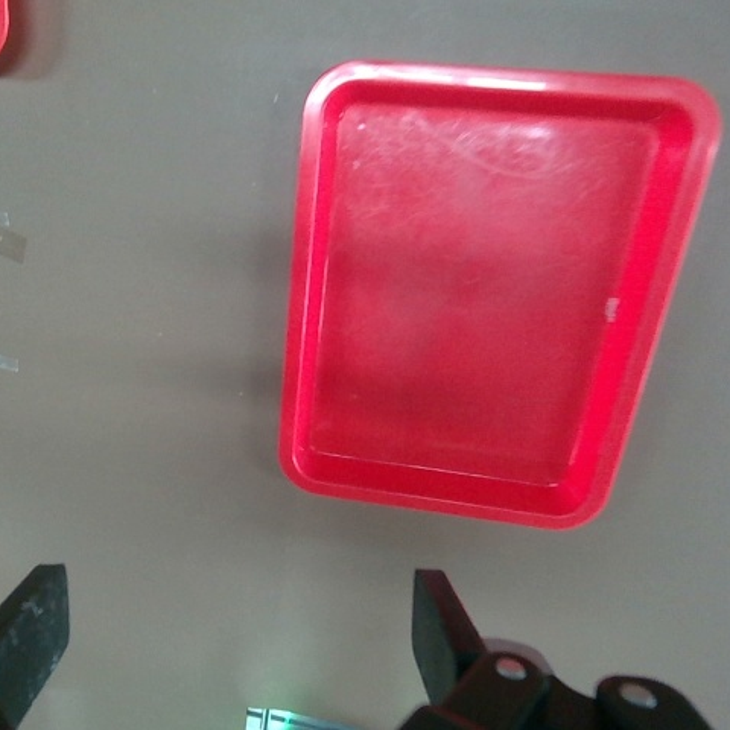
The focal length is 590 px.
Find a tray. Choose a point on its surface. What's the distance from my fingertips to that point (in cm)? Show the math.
Where the fingertips would meet: at (246, 581), depth: about 16.4 cm
Tray: at (496, 216), depth: about 42.9 cm
Forward = object depth - fingertip depth = 42.9 - 16.4 = 26.5 cm
Right of the fingertips: about 16.5 cm
Down from the fingertips: about -17.0 cm
Distance = sqrt(forward^2 + right^2 + down^2) = sqrt(26.5^2 + 16.5^2 + (-17.0)^2) = 35.5 cm
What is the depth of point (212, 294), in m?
0.488
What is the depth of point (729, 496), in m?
0.471
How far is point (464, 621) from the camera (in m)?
0.122
